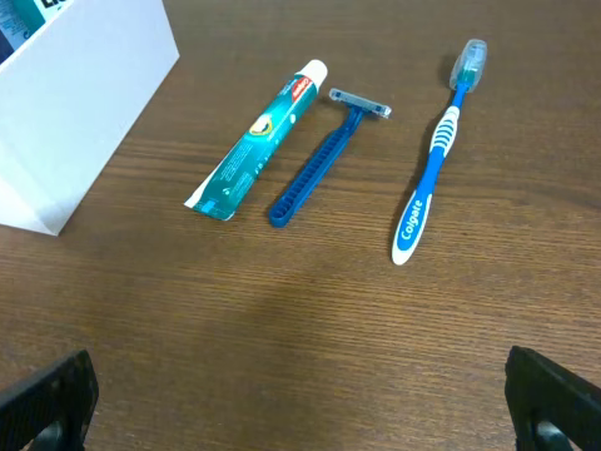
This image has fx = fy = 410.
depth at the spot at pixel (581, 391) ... 7.2 cm.
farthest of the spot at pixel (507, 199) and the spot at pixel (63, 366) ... The spot at pixel (507, 199).
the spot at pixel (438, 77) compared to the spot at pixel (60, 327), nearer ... The spot at pixel (60, 327).
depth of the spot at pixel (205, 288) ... 22.4 cm.
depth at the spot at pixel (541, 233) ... 23.1 cm.
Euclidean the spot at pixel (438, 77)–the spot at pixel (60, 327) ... 30.7 cm.
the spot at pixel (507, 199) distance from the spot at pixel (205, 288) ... 18.5 cm.
